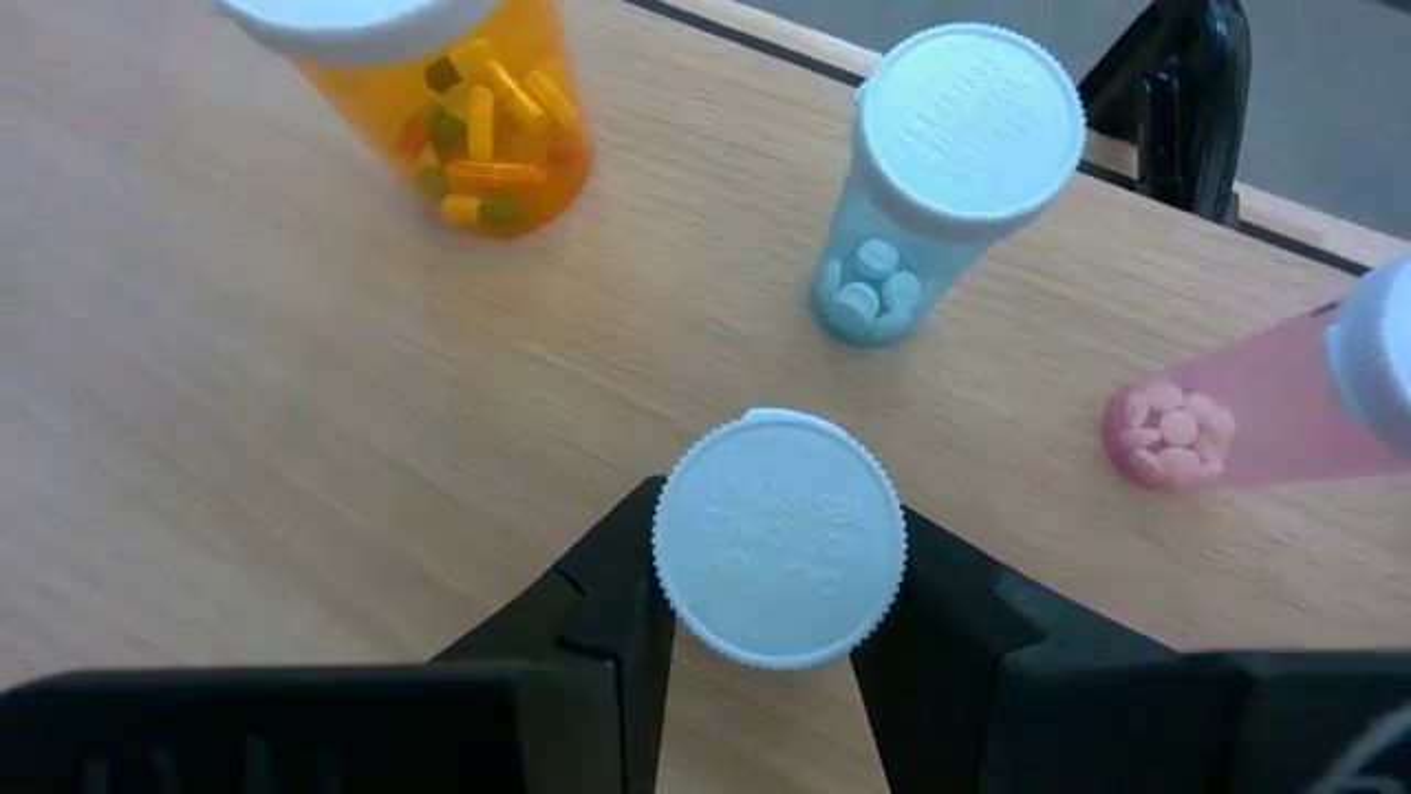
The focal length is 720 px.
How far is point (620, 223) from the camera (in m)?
0.148
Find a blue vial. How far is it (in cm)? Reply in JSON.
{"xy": [924, 188], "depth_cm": 8.3}
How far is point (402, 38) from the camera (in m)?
0.086
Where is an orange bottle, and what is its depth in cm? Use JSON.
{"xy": [453, 100], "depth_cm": 10.5}
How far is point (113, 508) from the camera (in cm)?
14.0
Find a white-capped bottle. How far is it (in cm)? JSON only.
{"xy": [779, 541], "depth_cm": 7.4}
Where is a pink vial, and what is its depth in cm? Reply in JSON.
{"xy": [1233, 420], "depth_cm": 11.0}
